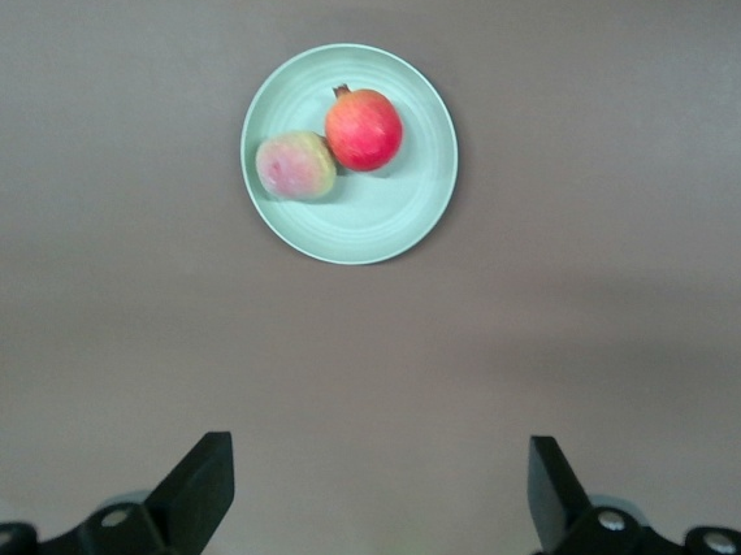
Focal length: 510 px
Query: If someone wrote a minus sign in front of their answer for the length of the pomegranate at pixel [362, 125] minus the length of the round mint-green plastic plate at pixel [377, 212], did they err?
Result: no
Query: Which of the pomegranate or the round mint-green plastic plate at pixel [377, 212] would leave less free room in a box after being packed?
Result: the round mint-green plastic plate
